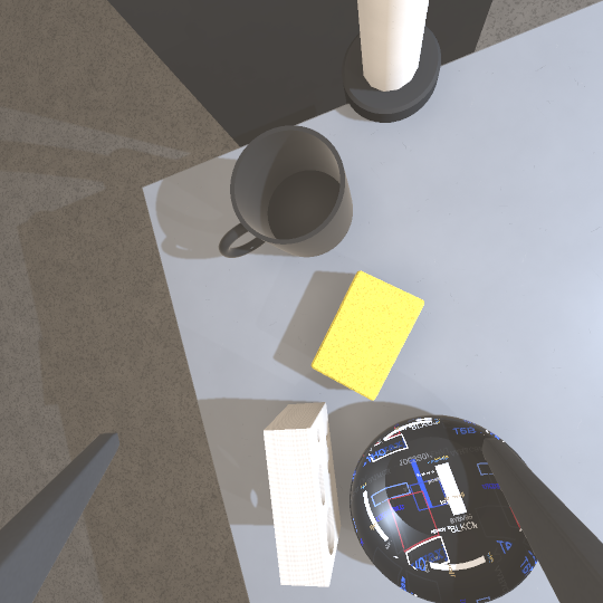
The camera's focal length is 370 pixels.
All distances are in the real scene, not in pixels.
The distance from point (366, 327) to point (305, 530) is 17.0 cm.
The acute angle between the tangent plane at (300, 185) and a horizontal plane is 0°.
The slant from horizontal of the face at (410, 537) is 33°.
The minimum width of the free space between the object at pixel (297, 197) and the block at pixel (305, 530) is 14.5 cm.
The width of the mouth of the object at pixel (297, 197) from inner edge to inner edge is 8.6 cm.
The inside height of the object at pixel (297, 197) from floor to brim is 8.4 cm.
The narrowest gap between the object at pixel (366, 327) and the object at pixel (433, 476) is 2.6 cm.
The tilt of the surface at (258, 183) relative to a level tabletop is 89°.
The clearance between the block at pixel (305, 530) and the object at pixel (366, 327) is 3.2 cm.
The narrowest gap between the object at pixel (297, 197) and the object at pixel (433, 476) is 16.7 cm.
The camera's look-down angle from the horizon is 77°.
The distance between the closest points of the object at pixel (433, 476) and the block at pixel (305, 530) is 1.8 cm.
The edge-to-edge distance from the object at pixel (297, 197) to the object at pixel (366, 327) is 3.7 cm.
